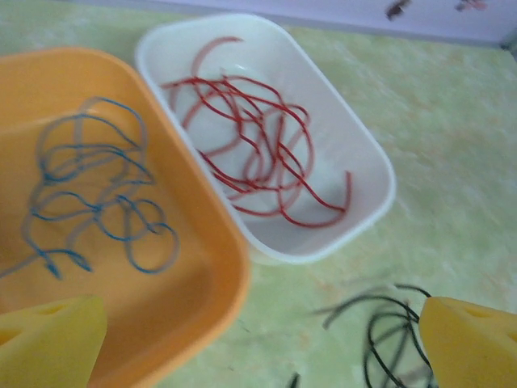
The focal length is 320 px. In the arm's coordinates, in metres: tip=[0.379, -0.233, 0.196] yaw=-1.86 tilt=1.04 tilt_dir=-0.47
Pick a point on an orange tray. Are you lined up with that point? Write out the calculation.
Orange tray: pixel (166, 315)
Spot straight below the gripper: (206, 328)
Offset right in the picture: about -0.024 m
Offset up in the picture: about 0.014 m
Picture right, in the arm's axes = (cos(yaw), sin(yaw)) = (cos(-1.86), sin(-1.86)) = (-0.285, -0.958)
Picture up, in the arm's axes = (-sin(yaw), cos(yaw)) = (0.958, -0.285)
Move = offset right * picture right + offset up * picture up = -0.024 * (-0.285, -0.958) + 0.014 * (0.958, -0.285) = (0.020, 0.019) m
Goal = tip + move = (0.379, -0.233) + (0.020, 0.019) = (0.399, -0.214) m
Distance to move = sqrt(0.020^2 + 0.019^2) = 0.028 m
Lined up (within 0.02 m)? 0.028 >= 0.02, so no
